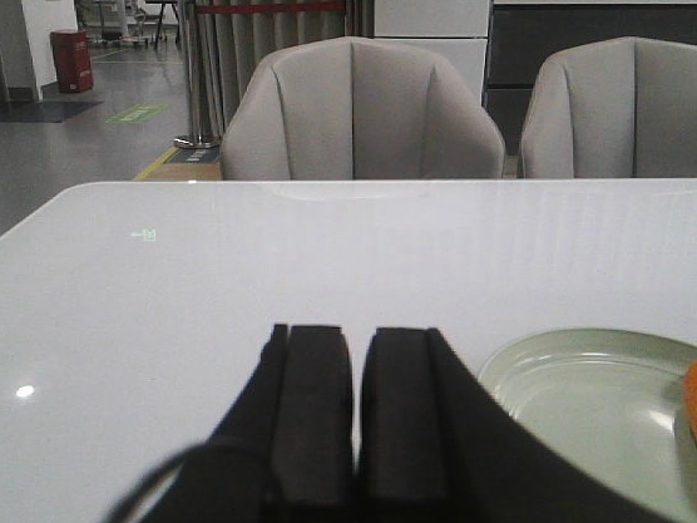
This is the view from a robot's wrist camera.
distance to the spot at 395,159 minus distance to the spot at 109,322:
591 mm.
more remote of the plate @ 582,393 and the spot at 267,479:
The plate @ 582,393.
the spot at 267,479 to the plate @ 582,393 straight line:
378 mm.
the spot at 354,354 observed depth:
470 mm.
